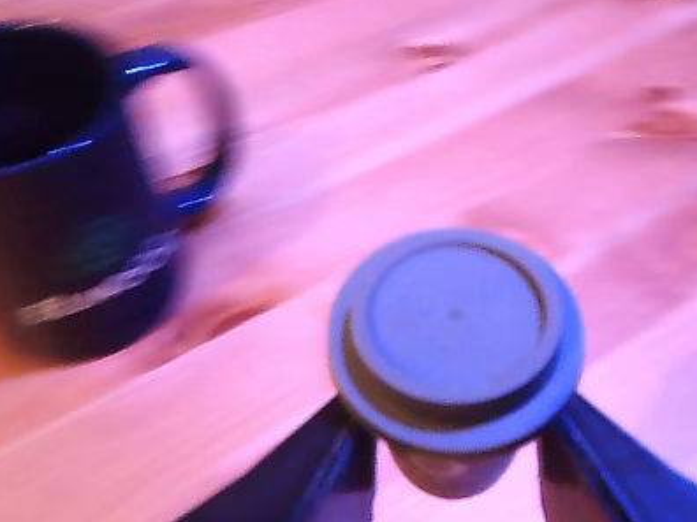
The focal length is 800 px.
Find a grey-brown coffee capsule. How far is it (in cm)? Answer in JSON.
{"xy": [456, 340], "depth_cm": 10.2}
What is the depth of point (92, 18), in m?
0.453
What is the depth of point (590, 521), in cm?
9.5
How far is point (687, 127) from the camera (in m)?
0.403
